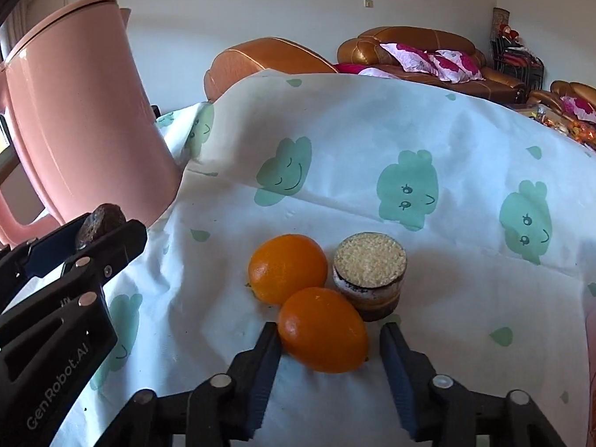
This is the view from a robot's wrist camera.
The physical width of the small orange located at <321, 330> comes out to 36 mm.
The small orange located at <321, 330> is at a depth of 103 mm.
